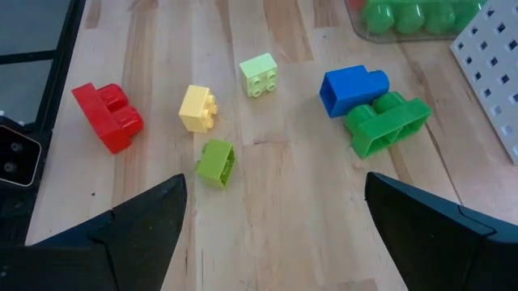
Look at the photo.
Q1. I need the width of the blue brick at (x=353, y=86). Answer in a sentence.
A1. I'd estimate 36 millimeters.

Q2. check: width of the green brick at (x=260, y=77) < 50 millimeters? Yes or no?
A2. yes

